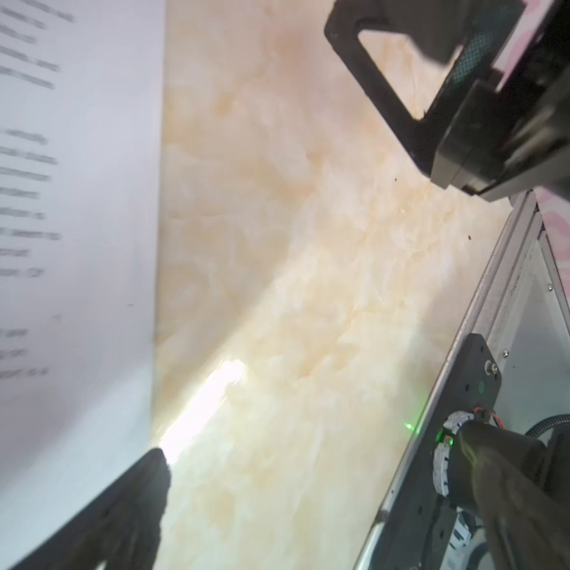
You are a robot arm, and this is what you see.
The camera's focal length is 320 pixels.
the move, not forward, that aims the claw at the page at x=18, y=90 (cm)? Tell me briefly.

10.1 centimeters left and 9.5 centimeters up should do it.

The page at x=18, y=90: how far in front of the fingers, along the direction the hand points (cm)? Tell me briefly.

6.5 centimeters ahead.

